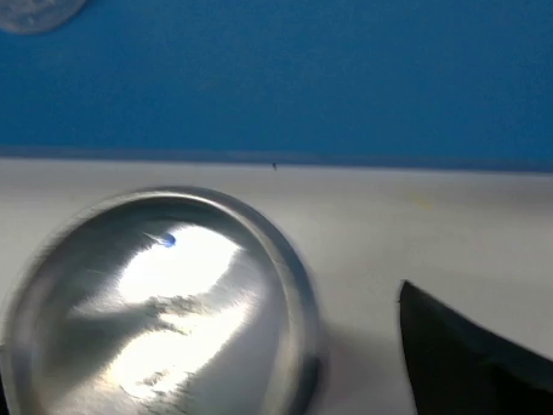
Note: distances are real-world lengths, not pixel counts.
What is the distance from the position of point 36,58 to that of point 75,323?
0.739ft

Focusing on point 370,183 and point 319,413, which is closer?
point 319,413

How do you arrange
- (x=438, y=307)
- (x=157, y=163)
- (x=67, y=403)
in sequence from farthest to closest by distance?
(x=157, y=163) > (x=438, y=307) > (x=67, y=403)

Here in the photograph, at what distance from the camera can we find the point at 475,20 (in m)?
0.23

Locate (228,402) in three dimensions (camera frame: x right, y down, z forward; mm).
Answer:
(-7, 27, 64)

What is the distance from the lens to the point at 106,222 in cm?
7.6

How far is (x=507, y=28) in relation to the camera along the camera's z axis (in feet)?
0.74

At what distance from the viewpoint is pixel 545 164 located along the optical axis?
20.3cm

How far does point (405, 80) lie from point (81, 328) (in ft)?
0.63

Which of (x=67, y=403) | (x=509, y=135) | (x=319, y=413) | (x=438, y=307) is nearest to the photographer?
(x=67, y=403)

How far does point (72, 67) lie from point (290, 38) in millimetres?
112

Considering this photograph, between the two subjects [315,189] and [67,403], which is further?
[315,189]

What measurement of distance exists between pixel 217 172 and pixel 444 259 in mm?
110

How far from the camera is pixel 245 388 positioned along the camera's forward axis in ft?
0.21

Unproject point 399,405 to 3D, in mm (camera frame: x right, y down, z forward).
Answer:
(49, 78, 182)

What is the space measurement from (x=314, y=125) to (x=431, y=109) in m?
0.05

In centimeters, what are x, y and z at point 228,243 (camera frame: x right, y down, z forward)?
(-0.7, 0.6, 7.4)

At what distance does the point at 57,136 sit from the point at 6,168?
34 millimetres

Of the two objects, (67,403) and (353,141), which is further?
(353,141)

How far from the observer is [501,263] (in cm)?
19.6

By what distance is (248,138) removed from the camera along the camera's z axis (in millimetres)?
222

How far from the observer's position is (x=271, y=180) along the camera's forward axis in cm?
22.3

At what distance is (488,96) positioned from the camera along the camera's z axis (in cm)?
21.4
